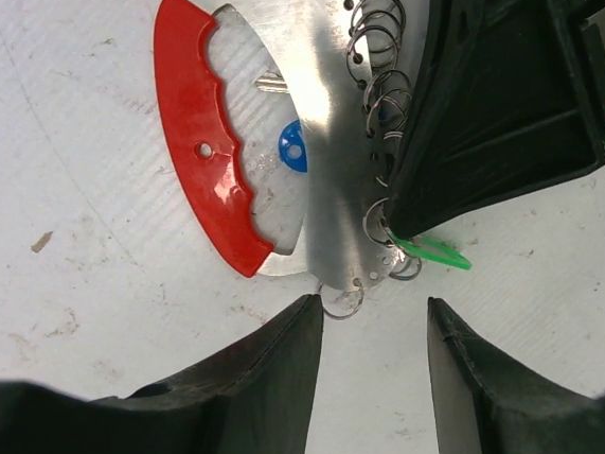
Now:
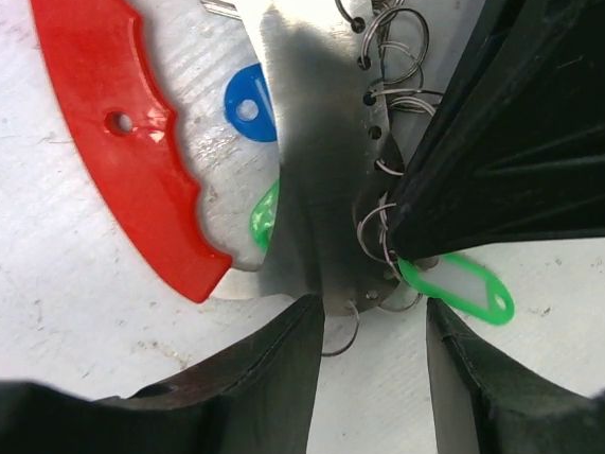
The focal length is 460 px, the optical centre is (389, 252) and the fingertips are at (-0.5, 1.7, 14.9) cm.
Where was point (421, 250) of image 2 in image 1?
[412, 228]
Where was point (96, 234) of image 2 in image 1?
[195, 233]
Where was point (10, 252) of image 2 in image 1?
[142, 252]
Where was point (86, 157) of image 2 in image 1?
[184, 178]
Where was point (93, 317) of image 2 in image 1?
[199, 292]
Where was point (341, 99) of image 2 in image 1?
[349, 133]
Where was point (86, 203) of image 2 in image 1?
[186, 212]
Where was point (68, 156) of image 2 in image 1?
[172, 181]
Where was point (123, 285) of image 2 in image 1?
[216, 267]
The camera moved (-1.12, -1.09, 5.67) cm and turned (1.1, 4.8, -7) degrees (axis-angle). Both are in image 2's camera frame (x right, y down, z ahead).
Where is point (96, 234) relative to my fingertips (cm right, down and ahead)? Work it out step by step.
In image 1: (195, 233)
Lens distortion: small
Corrected for the turn = (195, 233) rotated by (-1.1, -4.8, 7) degrees = (152, 214)
Shift in x = 152 − 96 = 56 px
Pixels from centre = 152 − 389 = -237 px
Depth = (focal length × move right − pixels from centre × move ahead) ÷ shift = (460 × (-1.12) − (-237) × 5.67) ÷ 56 = (-515.2 − (-1343.79)) ÷ 56 = 828.59 ÷ 56 = 14.8 cm
Right of the camera = (x − centre x) × depth ÷ focal length = (96 − 389) × 14.8 ÷ 460 = -9.4 cm
Down from the camera = (y − centre y) × depth ÷ focal length = (234 − 252) × 14.8 ÷ 460 = -0.6 cm
Offset = (right, down, depth) − fingertips = (-9.4, -0.6, 14.8) − (-0.5, 1.7, 14.9) = (-8.9, -2.3, -0.1) cm
Would the fingertips close on that exact spot? no
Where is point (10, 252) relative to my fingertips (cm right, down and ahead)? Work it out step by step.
In image 1: (142, 252)
Lens distortion: small
Corrected for the turn = (142, 252) rotated by (-1.1, -4.8, 7) degrees = (92, 227)
Shift in x = 92 − 10 = 82 px
Pixels from centre = 92 − 389 = -297 px
Depth = (focal length × move right − pixels from centre × move ahead) ÷ shift = (460 × (-1.12) − (-297) × 5.67) ÷ 82 = (-515.2 − (-1683.99)) ÷ 82 = 1168.79 ÷ 82 = 14.3 cm
Right of the camera ≈ -12.0 cm
Down from the camera ≈ 0.0 cm
Offset = (right, down, depth) − fingertips = (-12.0, 0.0, 14.3) − (-0.5, 1.7, 14.9) = (-11.5, -1.7, -0.6) cm
Would the fingertips close on that exact spot? no
